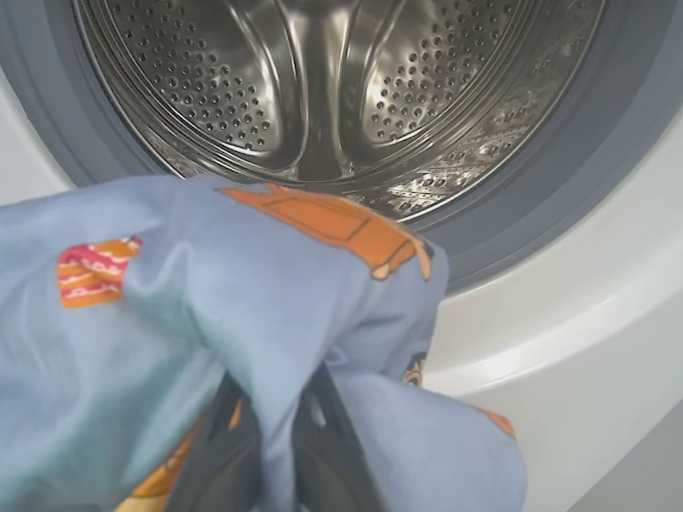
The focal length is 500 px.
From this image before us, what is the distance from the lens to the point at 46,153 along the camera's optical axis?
0.744ft

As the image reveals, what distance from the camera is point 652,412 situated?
390mm

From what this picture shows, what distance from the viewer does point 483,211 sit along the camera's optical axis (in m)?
0.310

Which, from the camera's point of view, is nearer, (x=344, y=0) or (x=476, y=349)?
(x=476, y=349)

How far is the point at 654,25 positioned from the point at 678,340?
0.667 ft

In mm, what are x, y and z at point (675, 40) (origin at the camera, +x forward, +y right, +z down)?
(240, 152, -98)

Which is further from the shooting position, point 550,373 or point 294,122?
point 294,122

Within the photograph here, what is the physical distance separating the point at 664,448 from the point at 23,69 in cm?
82.3

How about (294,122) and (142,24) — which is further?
(294,122)

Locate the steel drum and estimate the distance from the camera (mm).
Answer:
[330, 52], 525 mm

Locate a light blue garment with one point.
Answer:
[170,324]

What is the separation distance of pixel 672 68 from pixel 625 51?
0.95 inches

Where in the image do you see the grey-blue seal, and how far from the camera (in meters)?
(13, 73), 0.203 meters

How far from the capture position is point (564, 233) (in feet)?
0.986

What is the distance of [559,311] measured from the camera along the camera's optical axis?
1.078ft

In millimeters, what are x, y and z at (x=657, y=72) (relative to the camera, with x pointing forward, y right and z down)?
(249, 149, -86)

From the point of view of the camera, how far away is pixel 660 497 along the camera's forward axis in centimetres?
61.7

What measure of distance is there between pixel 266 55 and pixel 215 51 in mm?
52

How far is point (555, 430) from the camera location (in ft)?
1.279

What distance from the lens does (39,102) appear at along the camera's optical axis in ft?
0.697
